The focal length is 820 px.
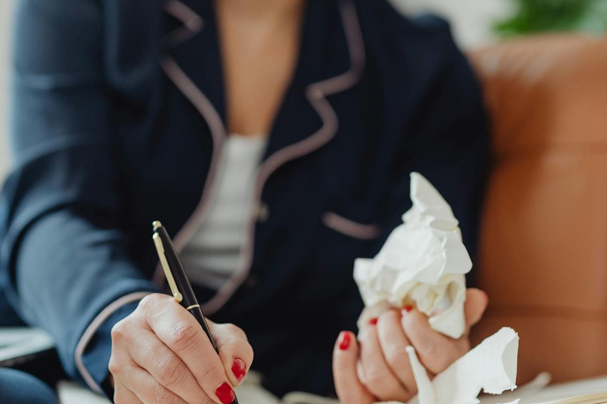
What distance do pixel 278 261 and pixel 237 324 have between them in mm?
98

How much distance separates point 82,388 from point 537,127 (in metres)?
0.59

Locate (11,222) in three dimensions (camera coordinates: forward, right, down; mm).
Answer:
(827, -295, 20)

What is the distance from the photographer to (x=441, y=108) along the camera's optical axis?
37.6 inches

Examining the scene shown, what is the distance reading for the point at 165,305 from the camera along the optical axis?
55cm

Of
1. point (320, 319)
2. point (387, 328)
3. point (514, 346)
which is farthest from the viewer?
point (320, 319)

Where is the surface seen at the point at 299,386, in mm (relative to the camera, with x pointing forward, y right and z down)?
(829, -4, 185)

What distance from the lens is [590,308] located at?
892 millimetres

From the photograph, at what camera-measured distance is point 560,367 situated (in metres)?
0.88

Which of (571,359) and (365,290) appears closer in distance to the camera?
(365,290)

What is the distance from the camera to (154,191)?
0.88 metres

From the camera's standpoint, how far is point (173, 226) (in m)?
0.88

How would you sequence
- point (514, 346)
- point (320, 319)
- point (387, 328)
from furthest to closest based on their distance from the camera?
point (320, 319)
point (387, 328)
point (514, 346)

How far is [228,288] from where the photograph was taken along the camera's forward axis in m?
0.86

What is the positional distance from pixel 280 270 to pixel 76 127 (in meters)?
0.26

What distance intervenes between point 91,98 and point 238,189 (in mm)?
187

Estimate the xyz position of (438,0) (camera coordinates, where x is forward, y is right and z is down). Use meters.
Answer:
(2.29, 0.37, -0.56)

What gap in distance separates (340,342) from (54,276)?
256mm

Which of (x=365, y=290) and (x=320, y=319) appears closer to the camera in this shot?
(x=365, y=290)

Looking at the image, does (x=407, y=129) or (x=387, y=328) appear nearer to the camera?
(x=387, y=328)

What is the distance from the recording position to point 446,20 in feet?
3.41

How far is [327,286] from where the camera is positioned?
0.88 meters
